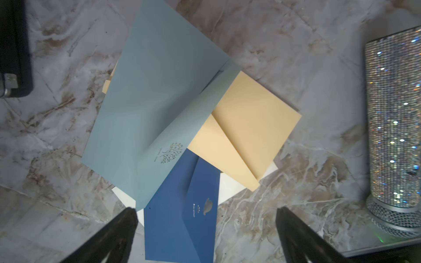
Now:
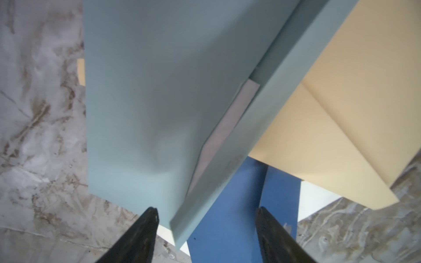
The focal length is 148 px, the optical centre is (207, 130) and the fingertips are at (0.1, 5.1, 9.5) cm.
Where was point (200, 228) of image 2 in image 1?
[154, 199]
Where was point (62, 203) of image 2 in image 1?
[55, 167]
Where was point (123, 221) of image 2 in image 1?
[99, 189]
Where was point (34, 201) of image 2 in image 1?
[33, 163]
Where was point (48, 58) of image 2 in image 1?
[85, 73]
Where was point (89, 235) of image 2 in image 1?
[67, 199]
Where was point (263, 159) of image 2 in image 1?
[195, 152]
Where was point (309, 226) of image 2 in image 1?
[228, 209]
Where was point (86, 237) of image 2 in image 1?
[64, 200]
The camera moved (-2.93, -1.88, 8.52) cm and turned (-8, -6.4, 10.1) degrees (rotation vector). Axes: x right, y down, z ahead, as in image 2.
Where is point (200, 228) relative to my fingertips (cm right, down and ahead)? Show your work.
In image 1: (154, 199)
Lens distortion: small
With the camera's turn undone = (154, 199) rotated by (8, 6.4, -10.1) degrees = (184, 180)
Parallax in y = 180 - 228 = -48 px
Pixels from centre = 180 - 130 = 50 px
Depth = (focal length · move down - pixels from centre · move ahead) / parallax = (148 · (-1.88) - 50 · 8.52) / (-48) = (-278.24 - 426) / (-48) = -704.24 / (-48) = 14.7 cm
Right of the camera ≈ -0.7 cm
Down from the camera ≈ 9.1 cm
From the fingertips = (right, down, depth) - fingertips = (-0.7, 9.1, 14.7) - (0.1, 5.1, 9.5) = (-0.8, 4.0, 5.2) cm
If I closed now, would that point be between the fingertips? no
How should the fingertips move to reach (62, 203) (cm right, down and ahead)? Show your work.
In image 1: (55, 167)
Lens distortion: small
With the camera's turn undone = (55, 167) rotated by (8, 6.4, -10.1) degrees = (95, 165)
Parallax in y = 165 - 203 = -38 px
Pixels from centre = 165 - 130 = 35 px
Depth = (focal length · move down - pixels from centre · move ahead) / parallax = (148 · (-1.88) - 35 · 8.52) / (-38) = (-278.24 - 298.2) / (-38) = -576.44 / (-38) = 15.2 cm
Right of the camera ≈ -15.0 cm
Down from the camera ≈ 7.0 cm
From the fingertips = (right, down, depth) - fingertips = (-15.0, 7.0, 15.2) - (0.1, 5.1, 9.5) = (-15.1, 1.9, 5.7) cm
If I closed now, would that point be between the fingertips? no
